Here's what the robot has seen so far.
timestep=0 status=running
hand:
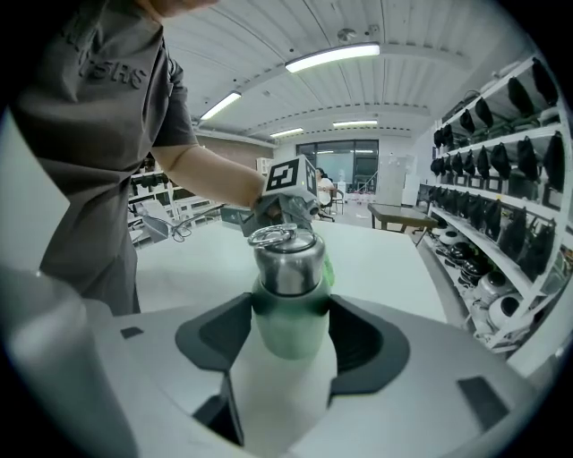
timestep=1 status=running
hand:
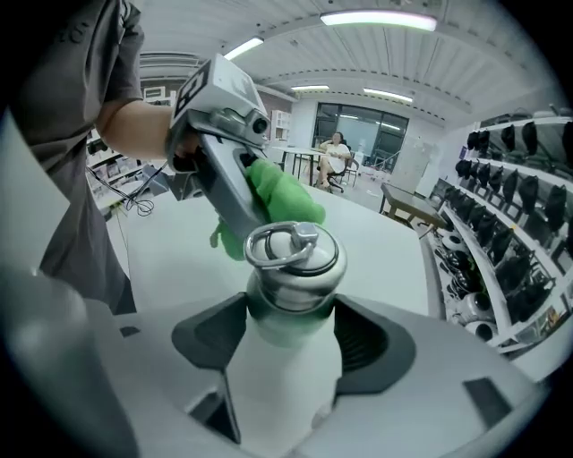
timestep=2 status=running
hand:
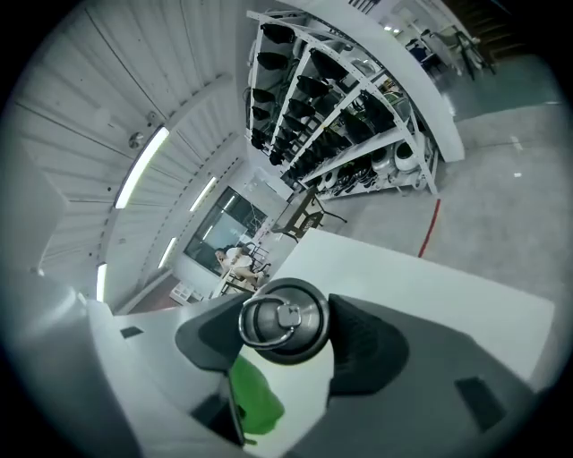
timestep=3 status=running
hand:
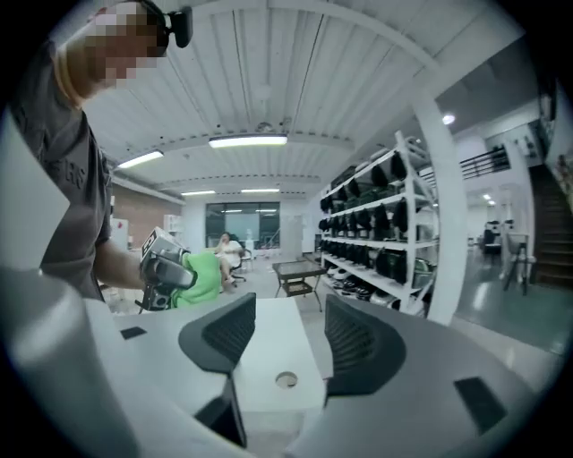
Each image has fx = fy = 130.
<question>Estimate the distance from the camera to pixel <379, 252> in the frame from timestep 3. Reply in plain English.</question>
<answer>Pixel <379, 252> in the frame from timestep 3 is at a depth of 1.15 metres.</answer>
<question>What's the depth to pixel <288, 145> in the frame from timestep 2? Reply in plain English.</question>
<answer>Along the camera's viewing axis, pixel <288, 145> in the frame from timestep 2 is 1.68 metres out.</answer>
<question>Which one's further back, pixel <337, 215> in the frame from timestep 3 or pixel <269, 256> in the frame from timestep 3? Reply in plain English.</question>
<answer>Between pixel <337, 215> in the frame from timestep 3 and pixel <269, 256> in the frame from timestep 3, the greater distance from the camera belongs to pixel <269, 256> in the frame from timestep 3.</answer>
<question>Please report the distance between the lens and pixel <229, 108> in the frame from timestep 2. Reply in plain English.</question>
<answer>Pixel <229, 108> in the frame from timestep 2 is at a depth of 2.19 metres.</answer>
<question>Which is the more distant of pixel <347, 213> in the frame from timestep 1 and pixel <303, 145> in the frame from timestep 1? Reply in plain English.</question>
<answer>Of pixel <347, 213> in the frame from timestep 1 and pixel <303, 145> in the frame from timestep 1, the one with the larger depth is pixel <303, 145> in the frame from timestep 1.</answer>
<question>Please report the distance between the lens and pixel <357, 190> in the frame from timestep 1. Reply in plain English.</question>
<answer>Pixel <357, 190> in the frame from timestep 1 appears at a camera distance of 3.26 metres.</answer>
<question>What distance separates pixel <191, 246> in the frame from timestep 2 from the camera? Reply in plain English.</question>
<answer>The distance between the lens and pixel <191, 246> in the frame from timestep 2 is 4.83 metres.</answer>
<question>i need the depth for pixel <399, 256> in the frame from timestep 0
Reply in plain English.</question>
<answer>Looking through the camera, pixel <399, 256> in the frame from timestep 0 is about 0.29 metres away.</answer>
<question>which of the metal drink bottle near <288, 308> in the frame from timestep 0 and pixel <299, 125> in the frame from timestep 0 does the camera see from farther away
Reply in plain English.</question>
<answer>Of the metal drink bottle near <288, 308> in the frame from timestep 0 and pixel <299, 125> in the frame from timestep 0, the one farther from the camera is pixel <299, 125> in the frame from timestep 0.</answer>
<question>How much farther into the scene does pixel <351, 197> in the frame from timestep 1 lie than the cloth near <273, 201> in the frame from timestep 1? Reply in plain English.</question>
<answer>The range offset of pixel <351, 197> in the frame from timestep 1 beyond the cloth near <273, 201> in the frame from timestep 1 is 2.66 metres.</answer>
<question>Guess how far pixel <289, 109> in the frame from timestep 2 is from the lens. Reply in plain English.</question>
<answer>Looking through the camera, pixel <289, 109> in the frame from timestep 2 is about 1.03 metres away.</answer>
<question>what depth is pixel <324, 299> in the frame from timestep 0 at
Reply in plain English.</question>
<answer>The camera's distance to pixel <324, 299> in the frame from timestep 0 comes out to 0.08 metres.</answer>
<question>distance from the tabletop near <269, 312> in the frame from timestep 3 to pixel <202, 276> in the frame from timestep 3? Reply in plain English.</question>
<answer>The estimated distance from pixel <202, 276> in the frame from timestep 3 to the tabletop near <269, 312> in the frame from timestep 3 is 0.55 metres.</answer>
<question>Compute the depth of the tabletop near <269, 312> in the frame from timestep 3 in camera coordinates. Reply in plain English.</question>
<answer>The estimated depth of the tabletop near <269, 312> in the frame from timestep 3 from the camera is 0.59 metres.</answer>
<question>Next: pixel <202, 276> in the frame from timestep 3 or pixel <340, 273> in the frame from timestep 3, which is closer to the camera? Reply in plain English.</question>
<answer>In the comparison between pixel <202, 276> in the frame from timestep 3 and pixel <340, 273> in the frame from timestep 3, the closer to the camera is pixel <202, 276> in the frame from timestep 3.</answer>
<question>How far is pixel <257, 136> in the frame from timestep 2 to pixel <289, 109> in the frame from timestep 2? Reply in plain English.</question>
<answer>The straight-line distance between pixel <257, 136> in the frame from timestep 2 and pixel <289, 109> in the frame from timestep 2 is 1.06 metres.</answer>
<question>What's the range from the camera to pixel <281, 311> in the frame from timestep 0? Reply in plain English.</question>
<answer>The depth of pixel <281, 311> in the frame from timestep 0 is 0.08 metres.</answer>
